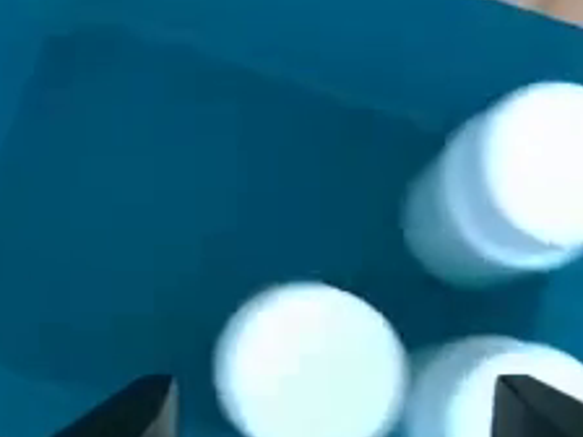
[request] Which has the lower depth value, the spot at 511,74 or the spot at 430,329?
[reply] The spot at 511,74
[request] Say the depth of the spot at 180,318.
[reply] About 24.2 centimeters
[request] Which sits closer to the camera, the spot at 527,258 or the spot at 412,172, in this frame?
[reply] The spot at 527,258
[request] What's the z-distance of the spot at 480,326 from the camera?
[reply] About 24.8 centimeters
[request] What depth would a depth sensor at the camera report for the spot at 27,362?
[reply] About 23.7 centimeters
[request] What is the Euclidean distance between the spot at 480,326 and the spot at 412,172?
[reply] About 4.9 centimeters
